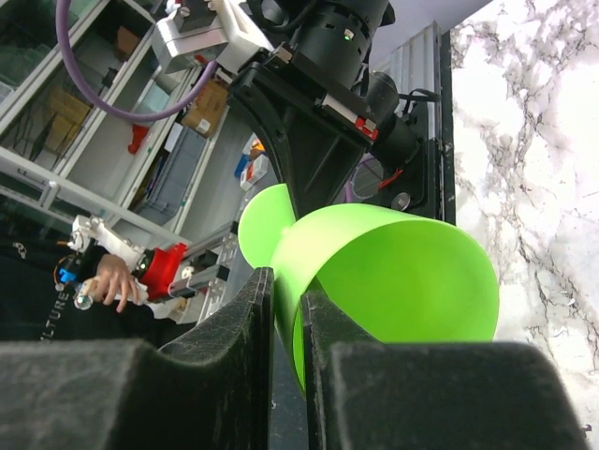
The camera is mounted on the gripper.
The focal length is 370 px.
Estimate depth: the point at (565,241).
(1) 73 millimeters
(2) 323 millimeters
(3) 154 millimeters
2

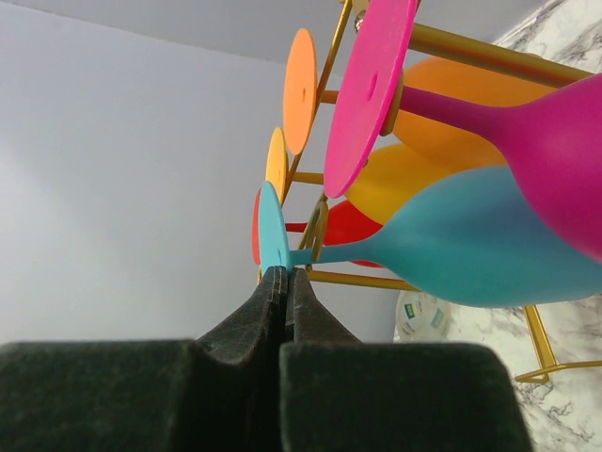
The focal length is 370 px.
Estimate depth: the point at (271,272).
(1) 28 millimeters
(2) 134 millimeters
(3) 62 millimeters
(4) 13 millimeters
2

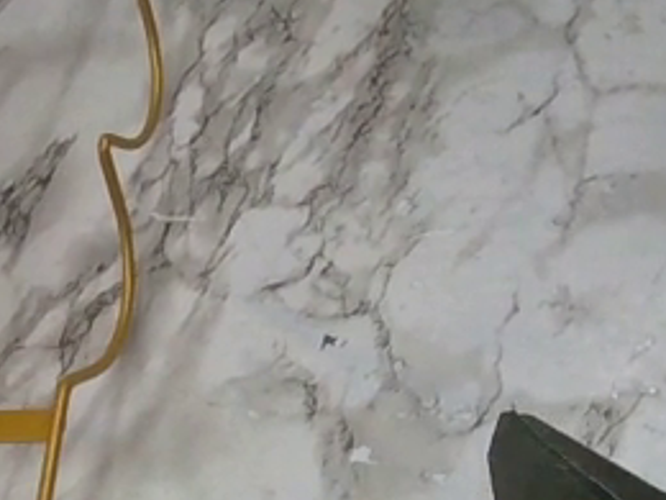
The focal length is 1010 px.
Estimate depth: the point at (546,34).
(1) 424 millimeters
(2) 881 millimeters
1

